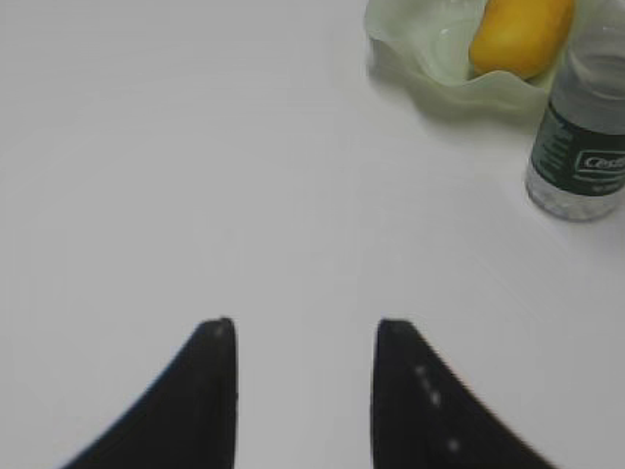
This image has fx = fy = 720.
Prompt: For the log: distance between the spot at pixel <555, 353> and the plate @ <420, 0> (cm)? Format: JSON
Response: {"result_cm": 32.6}

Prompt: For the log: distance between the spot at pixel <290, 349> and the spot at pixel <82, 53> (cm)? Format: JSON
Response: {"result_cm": 32.0}

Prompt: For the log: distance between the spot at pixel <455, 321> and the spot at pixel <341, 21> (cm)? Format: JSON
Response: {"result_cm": 30.2}

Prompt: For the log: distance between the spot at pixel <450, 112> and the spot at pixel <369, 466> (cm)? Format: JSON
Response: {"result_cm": 27.4}

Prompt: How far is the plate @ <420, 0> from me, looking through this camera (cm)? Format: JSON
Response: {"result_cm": 59.8}

